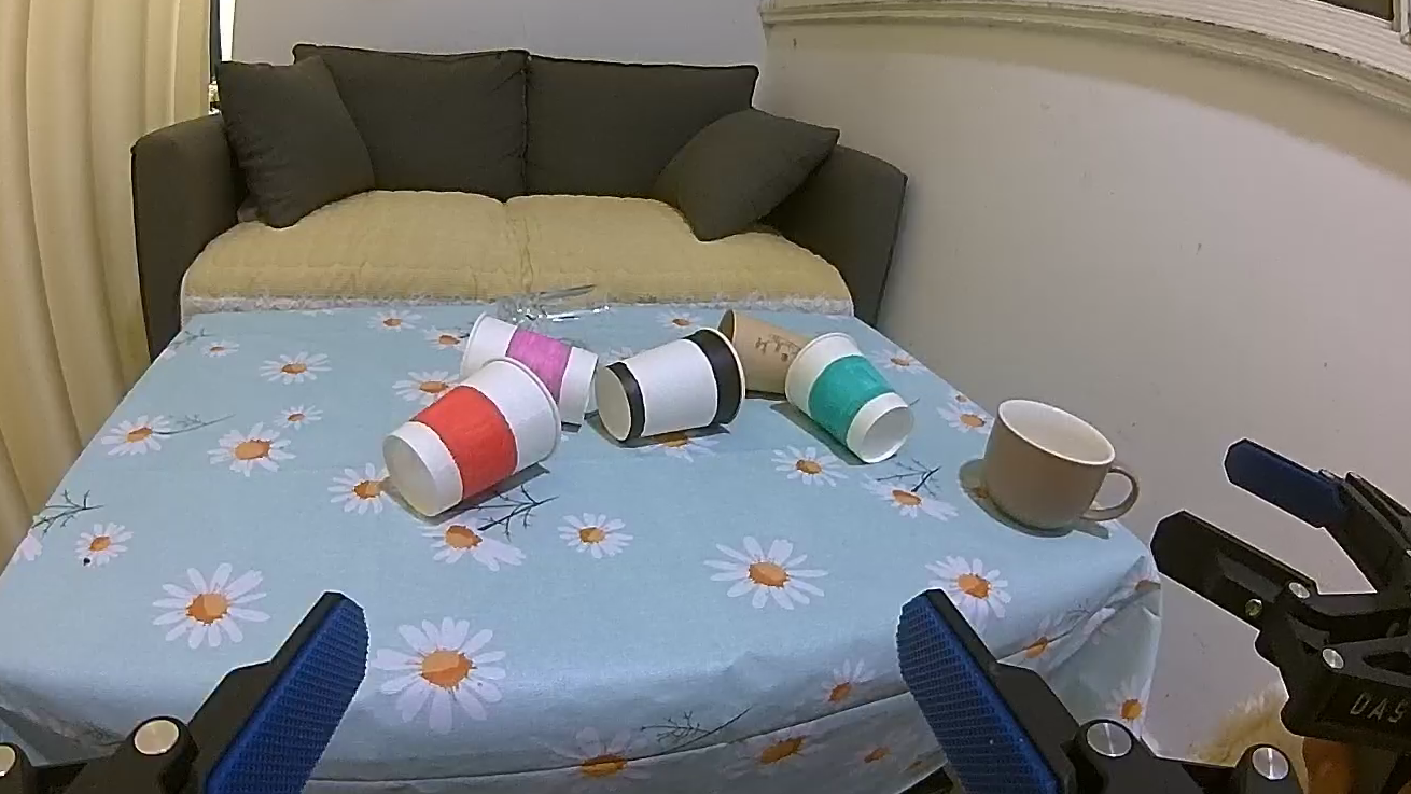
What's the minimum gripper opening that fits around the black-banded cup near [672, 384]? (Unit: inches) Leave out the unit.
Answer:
2.6
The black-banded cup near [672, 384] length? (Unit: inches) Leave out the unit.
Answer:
4.3
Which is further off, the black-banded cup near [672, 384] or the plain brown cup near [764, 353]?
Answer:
plain brown cup
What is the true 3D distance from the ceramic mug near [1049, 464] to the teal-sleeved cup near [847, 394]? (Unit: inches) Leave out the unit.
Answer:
6.4
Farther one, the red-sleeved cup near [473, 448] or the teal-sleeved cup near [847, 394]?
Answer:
teal-sleeved cup
